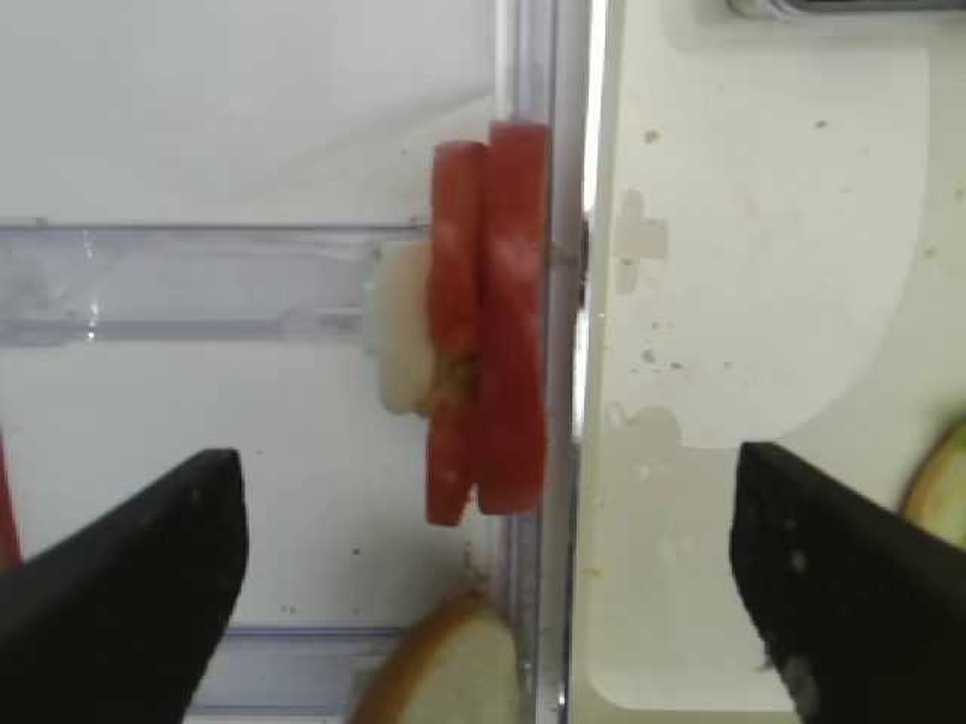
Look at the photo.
(1) For the tomato slice seen at column 510, row 418, what's the left/right correction for the gripper, in centimetres? Answer in JSON. Positive means left.
Solution: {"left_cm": -0.5}
(2) Please report the distance between the lens and the tomato slice seen at column 510, row 418. Report lengths in centimetres. Answer in JSON.
Solution: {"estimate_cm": 15.8}
